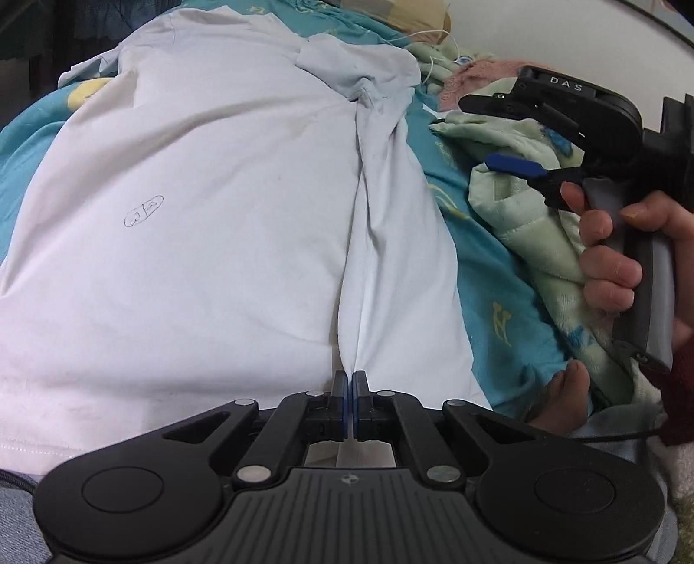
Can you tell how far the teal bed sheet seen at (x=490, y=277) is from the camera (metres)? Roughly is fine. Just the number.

0.37

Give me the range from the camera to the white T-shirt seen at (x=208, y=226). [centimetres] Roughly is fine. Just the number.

19

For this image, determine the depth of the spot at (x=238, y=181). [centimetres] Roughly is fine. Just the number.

22

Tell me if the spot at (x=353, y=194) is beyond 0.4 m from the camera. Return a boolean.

False

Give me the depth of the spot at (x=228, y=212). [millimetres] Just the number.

200

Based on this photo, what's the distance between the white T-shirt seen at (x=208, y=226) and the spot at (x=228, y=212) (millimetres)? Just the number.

18

